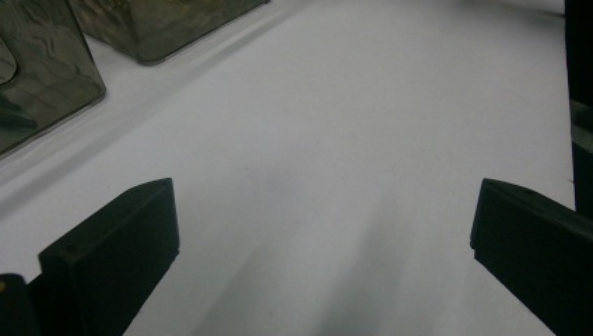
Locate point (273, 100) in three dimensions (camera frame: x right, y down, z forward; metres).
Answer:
(-0.015, -0.044, 0.196)

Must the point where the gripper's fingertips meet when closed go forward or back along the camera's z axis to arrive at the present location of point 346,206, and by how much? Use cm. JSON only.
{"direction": "forward", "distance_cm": 3.8}

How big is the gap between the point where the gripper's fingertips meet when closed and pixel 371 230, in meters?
0.046

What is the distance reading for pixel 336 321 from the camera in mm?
118

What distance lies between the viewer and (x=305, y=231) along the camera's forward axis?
0.461 ft

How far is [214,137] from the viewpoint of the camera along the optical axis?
0.169 meters

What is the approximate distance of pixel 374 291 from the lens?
12.7 centimetres

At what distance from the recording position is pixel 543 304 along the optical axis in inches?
2.69

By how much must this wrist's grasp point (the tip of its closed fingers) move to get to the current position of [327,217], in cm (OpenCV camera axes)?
(0.6, 1.6, 3.3)

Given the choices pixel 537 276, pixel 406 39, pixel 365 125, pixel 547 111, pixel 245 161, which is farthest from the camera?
pixel 406 39

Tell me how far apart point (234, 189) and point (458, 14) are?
31.3 centimetres

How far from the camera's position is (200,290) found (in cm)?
11.9

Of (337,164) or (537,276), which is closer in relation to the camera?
(537,276)

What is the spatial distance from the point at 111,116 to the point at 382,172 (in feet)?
0.509

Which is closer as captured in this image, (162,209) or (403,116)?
(162,209)

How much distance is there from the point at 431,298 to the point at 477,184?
79 millimetres

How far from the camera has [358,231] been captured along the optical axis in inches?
5.66

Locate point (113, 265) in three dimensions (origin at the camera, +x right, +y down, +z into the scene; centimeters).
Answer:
(-3.6, 1.9, 5.9)

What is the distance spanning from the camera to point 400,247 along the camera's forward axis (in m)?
0.141

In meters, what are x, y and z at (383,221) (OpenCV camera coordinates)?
(0.043, 0.026, 0.149)

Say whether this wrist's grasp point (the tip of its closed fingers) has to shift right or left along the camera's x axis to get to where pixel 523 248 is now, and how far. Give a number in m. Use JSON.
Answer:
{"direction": "right", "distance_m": 0.044}

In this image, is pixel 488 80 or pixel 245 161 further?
pixel 488 80

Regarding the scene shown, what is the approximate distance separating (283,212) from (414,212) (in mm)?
67

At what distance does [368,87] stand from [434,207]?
3.96 inches

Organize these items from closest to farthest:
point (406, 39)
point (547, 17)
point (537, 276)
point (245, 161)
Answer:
point (537, 276) → point (245, 161) → point (406, 39) → point (547, 17)

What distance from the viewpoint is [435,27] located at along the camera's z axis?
29.2 centimetres
